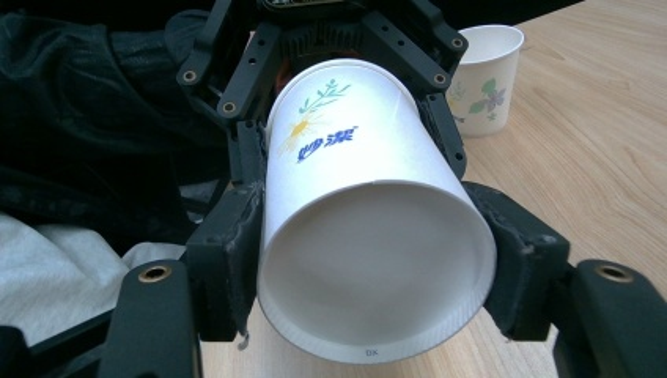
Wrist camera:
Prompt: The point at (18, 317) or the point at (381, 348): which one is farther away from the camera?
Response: Looks like the point at (18, 317).

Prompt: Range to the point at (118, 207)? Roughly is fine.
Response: Roughly 0.34 m from the viewpoint.

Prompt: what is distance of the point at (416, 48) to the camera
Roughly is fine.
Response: About 0.15 m.

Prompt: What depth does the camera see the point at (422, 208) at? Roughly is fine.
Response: Depth: 0.07 m.

